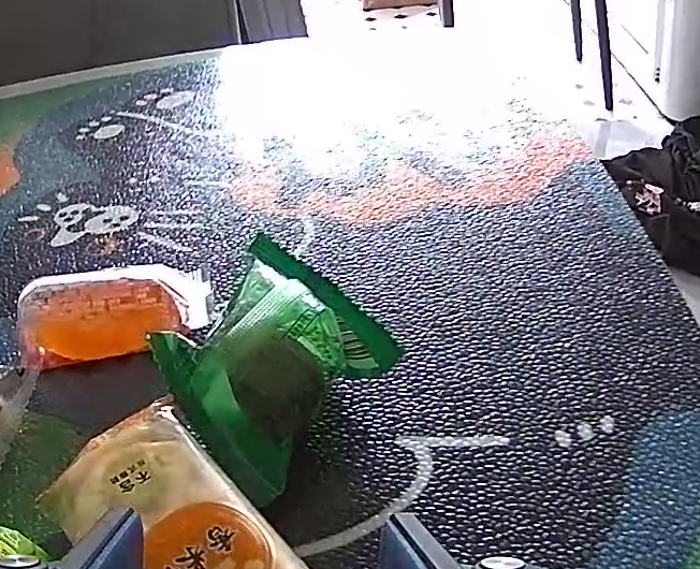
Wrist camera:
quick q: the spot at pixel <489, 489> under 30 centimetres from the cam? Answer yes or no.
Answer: Yes.
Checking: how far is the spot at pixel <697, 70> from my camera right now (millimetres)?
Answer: The spot at pixel <697, 70> sits about 1689 millimetres away.
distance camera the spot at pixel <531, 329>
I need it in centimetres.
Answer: The camera is 24.1 centimetres from the spot at pixel <531, 329>.
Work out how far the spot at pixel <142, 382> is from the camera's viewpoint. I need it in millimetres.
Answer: Somewhere near 236 millimetres.
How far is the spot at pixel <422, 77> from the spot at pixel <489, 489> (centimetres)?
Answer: Estimated: 23.9 centimetres.
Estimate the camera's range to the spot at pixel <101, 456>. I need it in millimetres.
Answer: The camera is 184 millimetres from the spot at pixel <101, 456>.
